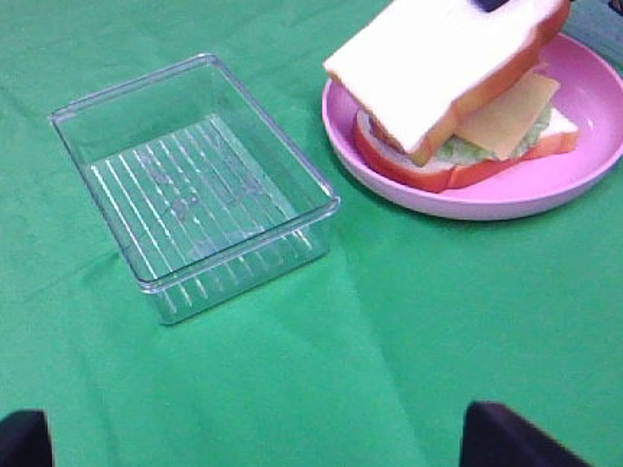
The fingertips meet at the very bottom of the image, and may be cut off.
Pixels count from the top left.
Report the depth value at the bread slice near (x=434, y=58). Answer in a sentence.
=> The camera is 16.8 in from the bread slice near (x=434, y=58).
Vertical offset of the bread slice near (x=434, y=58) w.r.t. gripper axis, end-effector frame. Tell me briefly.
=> Target offset 1.5 in up.
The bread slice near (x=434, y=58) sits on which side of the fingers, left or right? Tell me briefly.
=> Right for the bread slice near (x=434, y=58).
